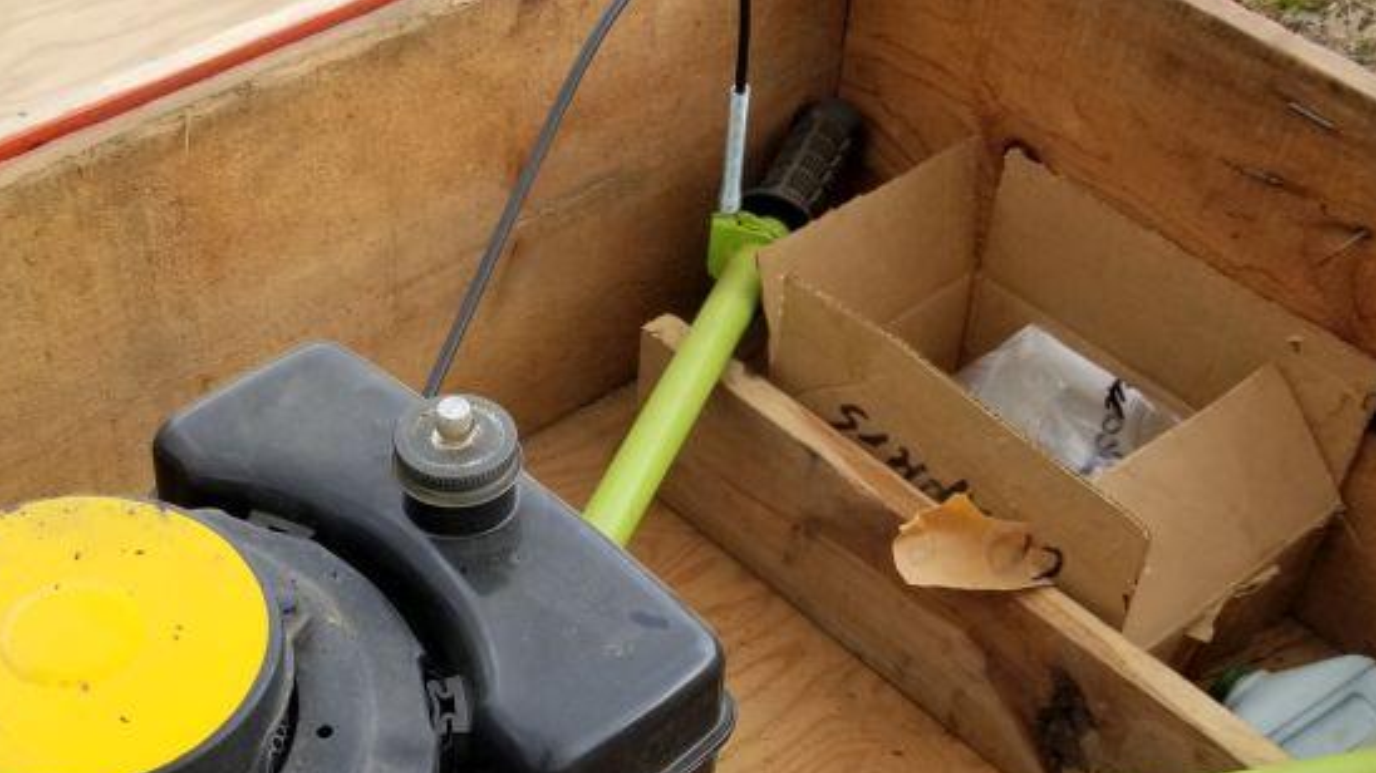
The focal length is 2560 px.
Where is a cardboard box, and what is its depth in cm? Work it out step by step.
Location: (1126, 319)
Opposite edges: (792, 239), (1332, 520)
Size in the image = sqrt((1332 - 792)^2 + (520 - 239)^2) = 609 px
True size: about 31.4 cm
Distance = focal length * true size / size in the image = 2560 * 31.4 / 609 = 132.0 cm
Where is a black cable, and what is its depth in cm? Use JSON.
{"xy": [566, 109], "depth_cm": 132.0}
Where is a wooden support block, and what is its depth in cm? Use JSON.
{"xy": [1043, 698], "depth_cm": 124.6}
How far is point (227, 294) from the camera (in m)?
1.253
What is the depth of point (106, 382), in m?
1.233
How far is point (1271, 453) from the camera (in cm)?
130.3
